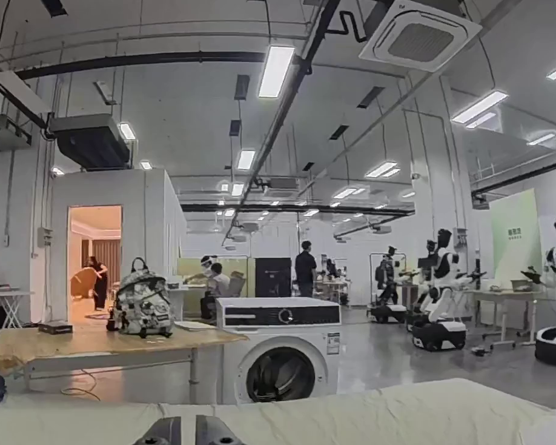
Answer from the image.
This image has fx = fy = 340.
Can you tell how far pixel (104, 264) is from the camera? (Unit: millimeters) Roughly 6162 millimeters from the viewpoint.
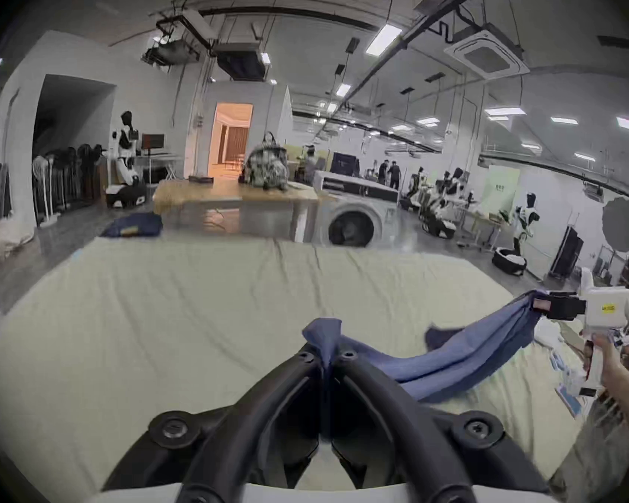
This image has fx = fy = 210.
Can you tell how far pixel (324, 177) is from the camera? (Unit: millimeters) Roughly 1378 millimeters from the viewpoint.
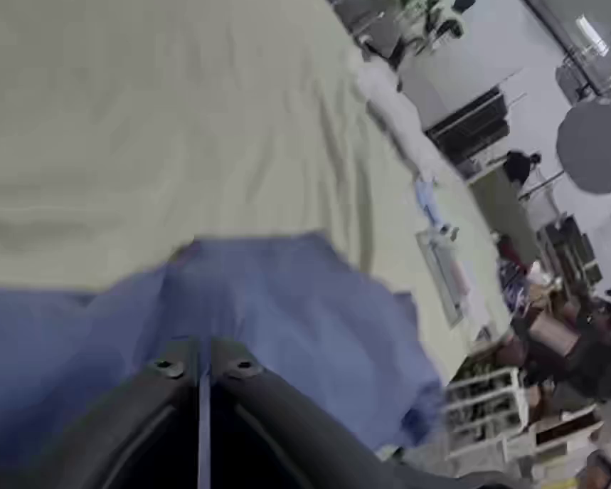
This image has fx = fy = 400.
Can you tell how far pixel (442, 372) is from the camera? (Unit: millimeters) Roughly 494 millimeters from the viewpoint.
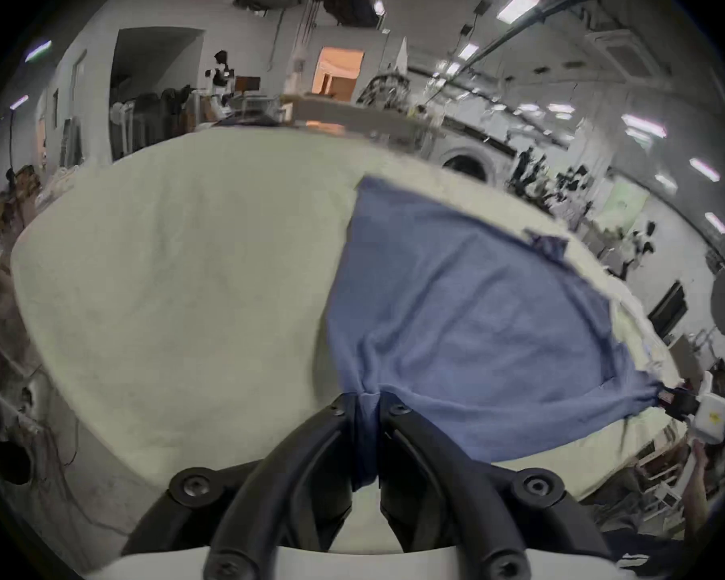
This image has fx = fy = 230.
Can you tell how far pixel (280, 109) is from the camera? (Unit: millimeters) Roughly 745 millimeters from the viewpoint.
